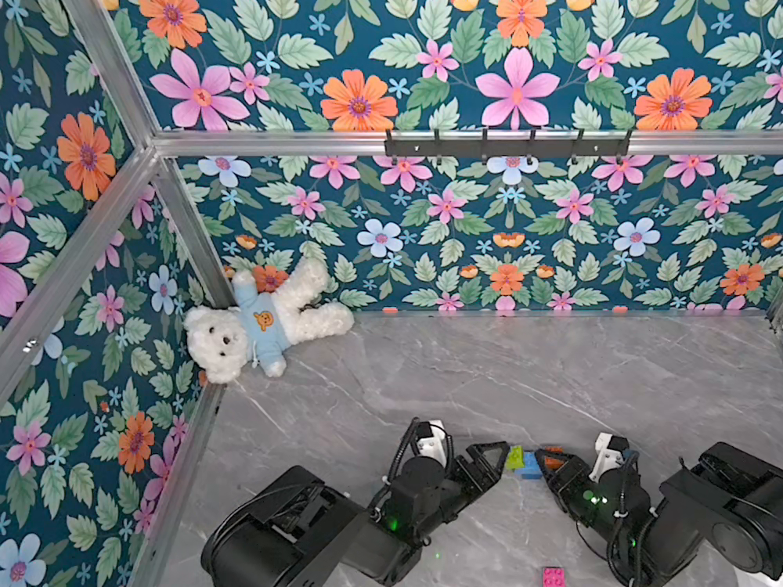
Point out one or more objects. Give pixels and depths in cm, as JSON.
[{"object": "pink lego brick", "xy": [555, 579], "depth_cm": 85.7}, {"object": "black hook rail", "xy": [534, 147], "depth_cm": 92.9}, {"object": "white teddy bear blue shirt", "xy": [256, 329], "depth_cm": 109.9}]
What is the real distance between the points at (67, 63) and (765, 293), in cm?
128.4
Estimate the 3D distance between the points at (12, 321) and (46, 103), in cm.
29.9
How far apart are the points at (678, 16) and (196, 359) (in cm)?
98.6
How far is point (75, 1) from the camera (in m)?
0.777
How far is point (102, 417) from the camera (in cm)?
87.0
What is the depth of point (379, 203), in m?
1.058
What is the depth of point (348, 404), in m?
1.085
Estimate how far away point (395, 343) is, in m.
1.177
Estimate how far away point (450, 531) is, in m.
0.929
